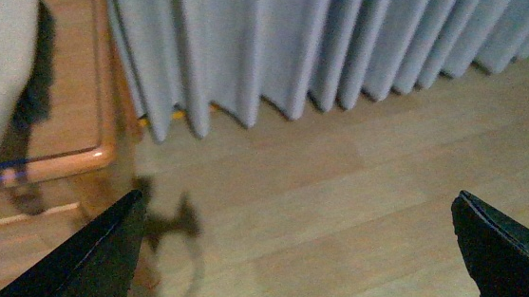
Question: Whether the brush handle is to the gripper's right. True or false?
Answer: False.

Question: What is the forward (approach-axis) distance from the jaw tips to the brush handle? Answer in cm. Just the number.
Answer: 24

